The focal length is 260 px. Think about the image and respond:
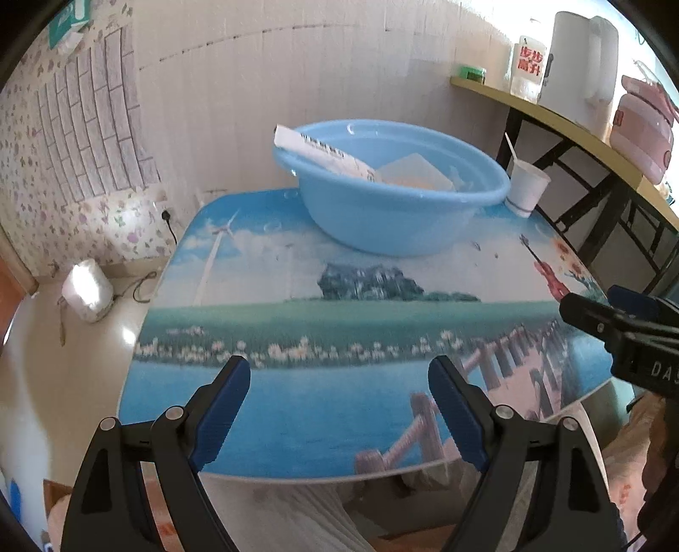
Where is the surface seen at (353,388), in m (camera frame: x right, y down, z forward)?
(0.010, 0.070, 0.172)

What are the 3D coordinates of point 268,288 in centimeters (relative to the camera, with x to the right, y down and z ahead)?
(-6.4, 0.0, 23.3)

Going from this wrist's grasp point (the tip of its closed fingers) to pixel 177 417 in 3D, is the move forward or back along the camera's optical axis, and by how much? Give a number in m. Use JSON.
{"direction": "back", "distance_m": 0.067}

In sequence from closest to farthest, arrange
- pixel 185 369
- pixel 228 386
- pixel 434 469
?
1. pixel 228 386
2. pixel 434 469
3. pixel 185 369

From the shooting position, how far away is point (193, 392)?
162 millimetres

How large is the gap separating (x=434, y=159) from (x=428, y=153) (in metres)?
0.013

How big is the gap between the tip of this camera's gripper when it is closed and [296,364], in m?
0.065

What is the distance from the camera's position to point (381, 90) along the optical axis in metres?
0.538

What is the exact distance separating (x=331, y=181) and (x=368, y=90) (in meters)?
0.578

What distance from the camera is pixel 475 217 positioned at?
0.334 meters

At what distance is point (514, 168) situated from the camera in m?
0.328

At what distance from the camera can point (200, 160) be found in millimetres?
647

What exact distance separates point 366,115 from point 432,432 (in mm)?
720

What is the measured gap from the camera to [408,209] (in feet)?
0.613

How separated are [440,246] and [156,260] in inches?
44.12

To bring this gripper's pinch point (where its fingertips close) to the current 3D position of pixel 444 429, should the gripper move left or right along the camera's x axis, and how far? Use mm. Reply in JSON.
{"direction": "right", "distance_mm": 72}

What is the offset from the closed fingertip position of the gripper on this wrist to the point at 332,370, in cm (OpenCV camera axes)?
(-0.4, 2.4, 5.1)

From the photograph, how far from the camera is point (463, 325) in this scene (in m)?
0.209

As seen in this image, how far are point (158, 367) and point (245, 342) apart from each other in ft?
0.271

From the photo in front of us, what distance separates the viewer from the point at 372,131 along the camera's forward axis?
33.5 centimetres

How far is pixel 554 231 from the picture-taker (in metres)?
0.340

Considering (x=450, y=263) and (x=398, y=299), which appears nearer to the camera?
(x=398, y=299)

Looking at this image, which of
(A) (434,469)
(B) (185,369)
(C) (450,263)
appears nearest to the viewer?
(A) (434,469)

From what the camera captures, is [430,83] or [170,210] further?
[170,210]

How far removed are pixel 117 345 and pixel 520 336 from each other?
1.192 metres

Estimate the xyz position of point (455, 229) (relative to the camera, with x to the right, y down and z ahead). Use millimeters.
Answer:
(112, -56, 230)

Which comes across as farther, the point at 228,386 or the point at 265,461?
the point at 265,461
